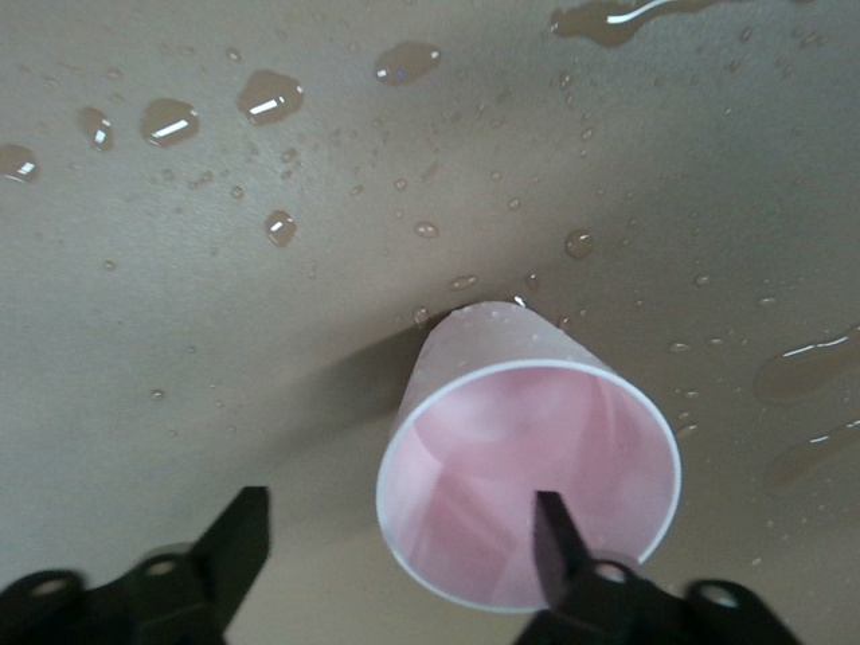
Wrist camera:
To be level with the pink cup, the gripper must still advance 4.9 centimeters.
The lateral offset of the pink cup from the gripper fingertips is 4.2 centimeters right.
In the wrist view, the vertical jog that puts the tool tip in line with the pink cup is 2.4 centimeters up.
